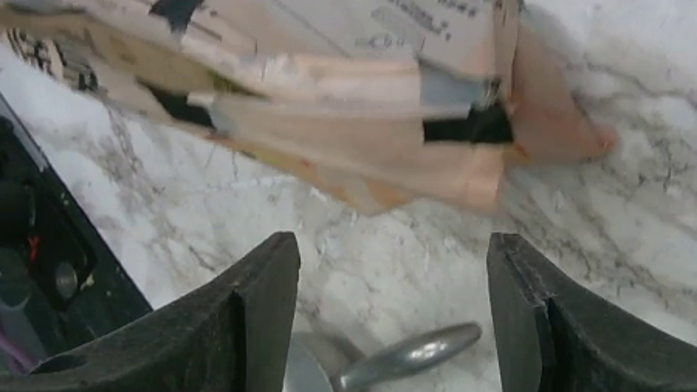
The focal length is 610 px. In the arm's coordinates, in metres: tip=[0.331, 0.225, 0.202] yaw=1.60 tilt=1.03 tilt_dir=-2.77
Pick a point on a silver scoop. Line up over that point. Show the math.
Silver scoop: at (330, 377)
Spot straight below the gripper: (580, 220)
Gap right in the image ≈ -0.132 m
Gap up in the image ≈ -0.087 m
Image right, in the arm's axes = (cos(yaw), sin(yaw)) = (cos(1.60), sin(1.60)) = (-0.029, 1.000)
Image up, in the arm's axes = (-sin(yaw), cos(yaw)) = (-1.000, -0.029)
Move = gap right * image right + gap up * image up = -0.132 * (-0.029, 1.000) + (-0.087) * (-1.000, -0.029) = (0.091, -0.129) m
Goal = tip + move = (0.331, 0.225) + (0.091, -0.129) = (0.422, 0.096) m
Distance to move = sqrt(0.091^2 + (-0.129)^2) = 0.158 m
Lined up before moving (within 0.02 m)? 0.158 >= 0.02, so no
